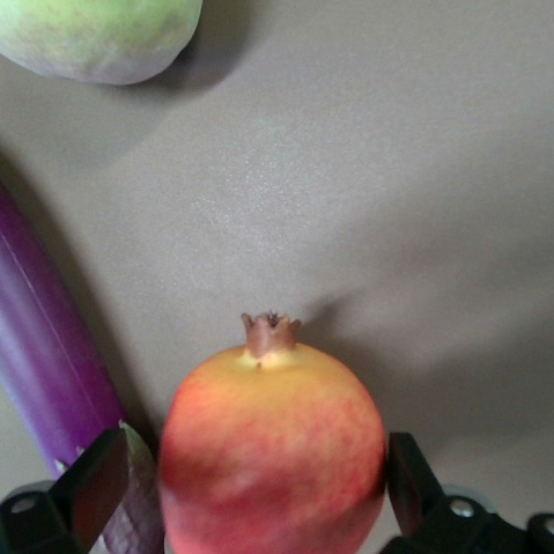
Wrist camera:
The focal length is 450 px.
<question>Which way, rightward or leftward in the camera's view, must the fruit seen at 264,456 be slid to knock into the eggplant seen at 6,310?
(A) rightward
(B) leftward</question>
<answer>B</answer>
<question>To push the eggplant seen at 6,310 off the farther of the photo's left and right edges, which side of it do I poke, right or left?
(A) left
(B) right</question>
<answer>A</answer>
